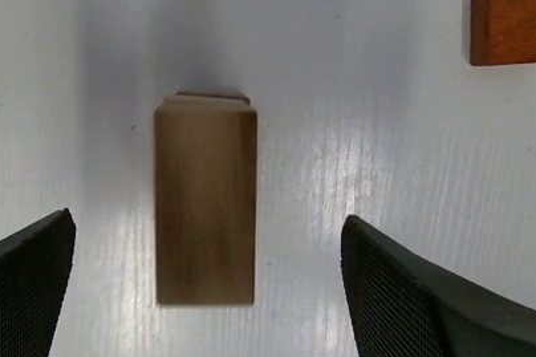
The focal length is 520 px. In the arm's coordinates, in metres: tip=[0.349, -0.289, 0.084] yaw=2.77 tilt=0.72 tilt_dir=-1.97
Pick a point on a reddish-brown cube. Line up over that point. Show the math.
Reddish-brown cube: at (514, 20)
Going straight down, the gripper lands at: (204, 224)
Gap right in the picture ~ 0.122 m
Gap up in the picture ~ 0.065 m
Picture right, in the arm's axes = (cos(yaw), sin(yaw)) = (cos(2.77), sin(2.77)) = (-0.932, 0.363)
Picture up, in the arm's axes = (-sin(yaw), cos(yaw)) = (-0.363, -0.932)
Move = gap right * picture right + gap up * picture up = 0.122 * (-0.932, 0.363) + 0.065 * (-0.363, -0.932) = (-0.137, -0.016) m
Target = tip + move = (0.349, -0.289) + (-0.137, -0.016) = (0.212, -0.305) m
Length of the move = sqrt((-0.137)**2 + (-0.016)**2) = 0.138 m
Lined up already (within 0.02 m)? 0.138 >= 0.02, so no
